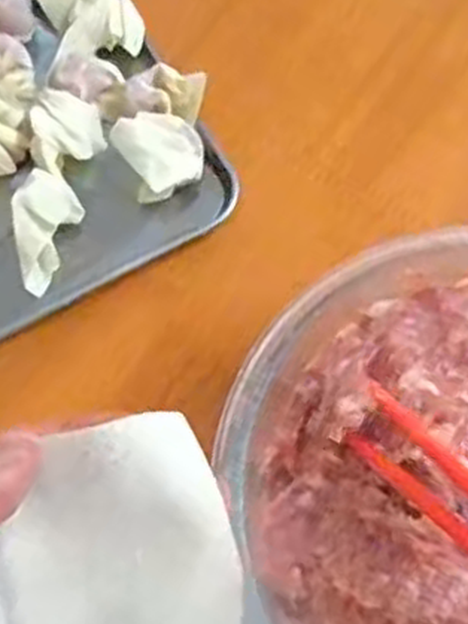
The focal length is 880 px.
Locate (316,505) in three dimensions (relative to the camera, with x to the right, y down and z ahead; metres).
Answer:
(0.026, 0.061, 0.281)

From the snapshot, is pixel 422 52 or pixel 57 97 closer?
pixel 57 97

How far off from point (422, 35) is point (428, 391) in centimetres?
19.2

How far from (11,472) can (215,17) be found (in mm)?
242

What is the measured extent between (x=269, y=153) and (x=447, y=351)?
12.5cm

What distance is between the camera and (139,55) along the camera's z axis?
0.367 m

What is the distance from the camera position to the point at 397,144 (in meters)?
0.368

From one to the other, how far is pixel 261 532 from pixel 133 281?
0.110 m

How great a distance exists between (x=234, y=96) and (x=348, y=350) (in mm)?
139

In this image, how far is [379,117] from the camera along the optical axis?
37.2cm

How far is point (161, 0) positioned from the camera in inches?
15.28

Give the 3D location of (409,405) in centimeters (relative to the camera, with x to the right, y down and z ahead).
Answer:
(5.3, 2.8, 26.7)

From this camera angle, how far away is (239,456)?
25.4 cm

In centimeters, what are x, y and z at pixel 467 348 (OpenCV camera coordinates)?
(7.5, 1.1, 28.1)

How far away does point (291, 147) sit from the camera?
1.195 feet

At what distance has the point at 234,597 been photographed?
228 millimetres

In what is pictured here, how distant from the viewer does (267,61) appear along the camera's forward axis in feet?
1.243

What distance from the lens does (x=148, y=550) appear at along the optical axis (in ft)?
0.739

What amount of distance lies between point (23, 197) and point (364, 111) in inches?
5.86
